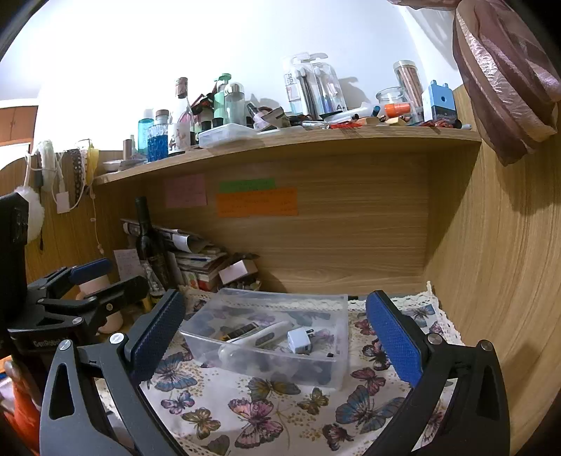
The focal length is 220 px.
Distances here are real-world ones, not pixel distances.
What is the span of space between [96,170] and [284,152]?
45.1cm

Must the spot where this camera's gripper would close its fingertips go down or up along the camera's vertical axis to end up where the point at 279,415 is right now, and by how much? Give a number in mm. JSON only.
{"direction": "down", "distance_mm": 205}

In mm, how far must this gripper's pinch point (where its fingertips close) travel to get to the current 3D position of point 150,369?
85

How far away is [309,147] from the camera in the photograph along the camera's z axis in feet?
0.979

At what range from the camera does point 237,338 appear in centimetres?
32.6

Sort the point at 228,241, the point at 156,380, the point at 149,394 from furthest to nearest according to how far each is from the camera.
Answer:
1. the point at 228,241
2. the point at 156,380
3. the point at 149,394

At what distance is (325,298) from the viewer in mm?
379

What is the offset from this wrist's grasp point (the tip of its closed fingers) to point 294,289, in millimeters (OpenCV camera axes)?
(48, 111, 420)

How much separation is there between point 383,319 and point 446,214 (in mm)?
375

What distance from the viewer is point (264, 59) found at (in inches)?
16.84

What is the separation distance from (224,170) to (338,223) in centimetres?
30.6

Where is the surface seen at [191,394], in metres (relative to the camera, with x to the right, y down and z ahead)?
(-0.126, 0.245, 0.241)

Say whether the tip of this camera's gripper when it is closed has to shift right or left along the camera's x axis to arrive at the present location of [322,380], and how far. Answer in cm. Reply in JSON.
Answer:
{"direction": "right", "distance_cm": 6.4}

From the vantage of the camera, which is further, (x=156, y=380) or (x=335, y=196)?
(x=335, y=196)

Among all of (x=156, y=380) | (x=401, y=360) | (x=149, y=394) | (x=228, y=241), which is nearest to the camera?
(x=401, y=360)

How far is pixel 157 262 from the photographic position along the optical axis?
1.365ft

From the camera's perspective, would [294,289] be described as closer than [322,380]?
No

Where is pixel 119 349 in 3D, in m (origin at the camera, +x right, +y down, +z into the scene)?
(-0.059, 0.044, 0.057)

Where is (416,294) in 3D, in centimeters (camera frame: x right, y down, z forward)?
(32.0, 13.9, 39.9)

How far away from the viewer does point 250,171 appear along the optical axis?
499 millimetres

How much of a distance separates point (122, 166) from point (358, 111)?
1.471 ft

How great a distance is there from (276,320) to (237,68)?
0.633m

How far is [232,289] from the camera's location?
43.4 centimetres

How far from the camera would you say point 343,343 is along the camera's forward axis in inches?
10.07

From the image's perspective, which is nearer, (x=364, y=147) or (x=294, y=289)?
(x=364, y=147)

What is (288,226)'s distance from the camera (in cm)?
51.3

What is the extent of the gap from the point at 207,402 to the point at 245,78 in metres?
0.684
